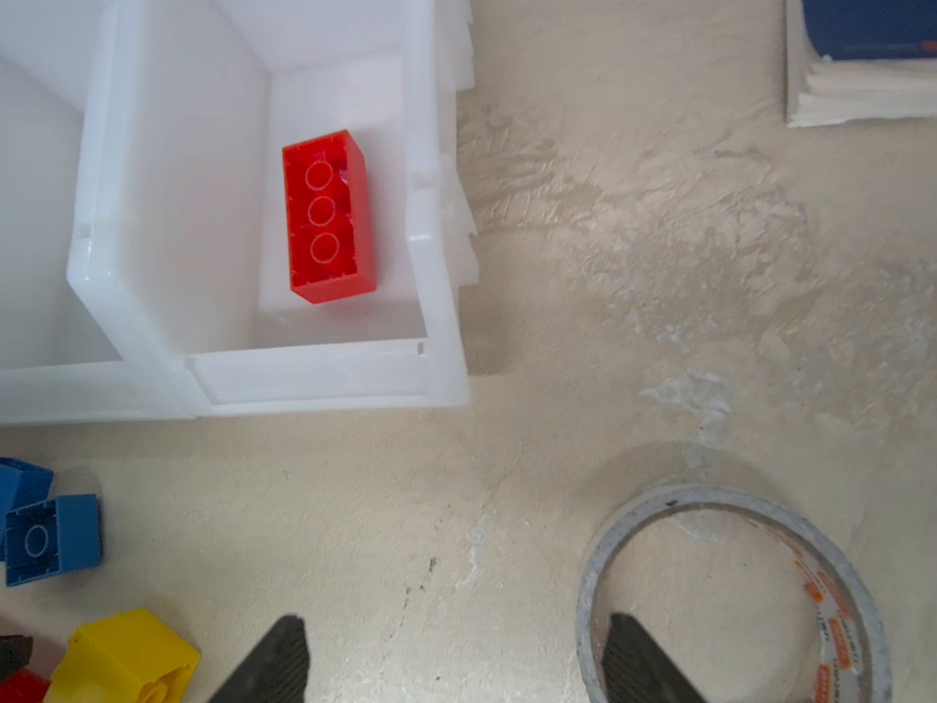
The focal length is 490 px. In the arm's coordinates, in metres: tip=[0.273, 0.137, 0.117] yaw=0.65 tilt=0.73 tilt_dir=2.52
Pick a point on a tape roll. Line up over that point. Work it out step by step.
Tape roll: at (850, 667)
Spot straight below the gripper: (517, 567)
Offset right in the image: about 0.104 m
Offset up in the image: about -0.023 m
Image right, in the arm's axes = (cos(yaw), sin(yaw)) = (cos(0.65), sin(0.65)) = (0.796, 0.605)
Image up, in the arm's axes = (-sin(yaw), cos(yaw)) = (-0.605, 0.796)
Move = offset right * image right + offset up * image up = 0.104 * (0.796, 0.605) + (-0.023) * (-0.605, 0.796) = (0.097, 0.045) m
Target = tip + move = (0.273, 0.137) + (0.097, 0.045) = (0.370, 0.182) m
Distance to move = sqrt(0.097^2 + 0.045^2) = 0.107 m
Lined up before the move (within 0.02 m)? 0.107 >= 0.02, so no
